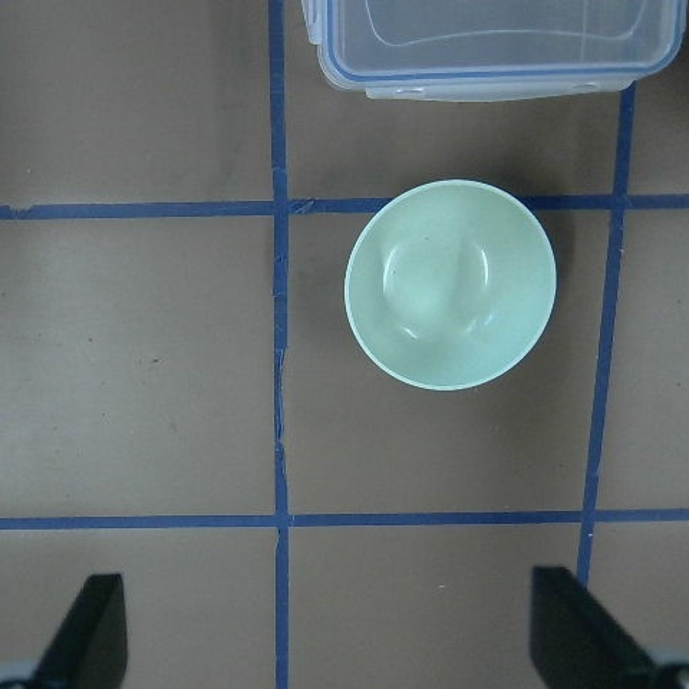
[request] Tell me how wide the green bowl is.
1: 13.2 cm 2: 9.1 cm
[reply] 1
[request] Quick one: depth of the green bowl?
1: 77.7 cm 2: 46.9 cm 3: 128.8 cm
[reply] 2
